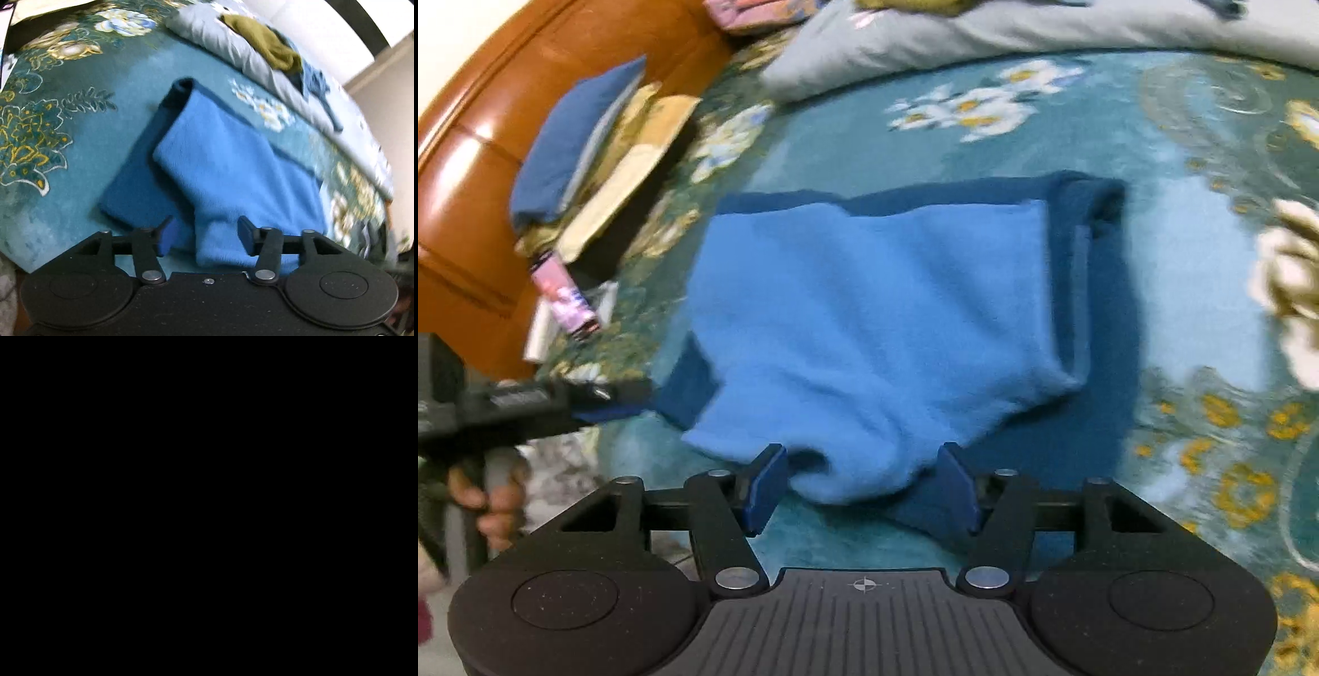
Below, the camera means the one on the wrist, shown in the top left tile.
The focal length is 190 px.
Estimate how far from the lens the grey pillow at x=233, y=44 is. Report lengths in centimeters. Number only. 45.1
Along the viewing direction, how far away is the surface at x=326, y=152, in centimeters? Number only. 56.6
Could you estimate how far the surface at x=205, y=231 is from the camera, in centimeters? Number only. 21.1
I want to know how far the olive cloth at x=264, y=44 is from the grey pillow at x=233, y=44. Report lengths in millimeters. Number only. 131
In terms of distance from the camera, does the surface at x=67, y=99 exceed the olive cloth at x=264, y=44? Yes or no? no
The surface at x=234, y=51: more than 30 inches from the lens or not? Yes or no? no
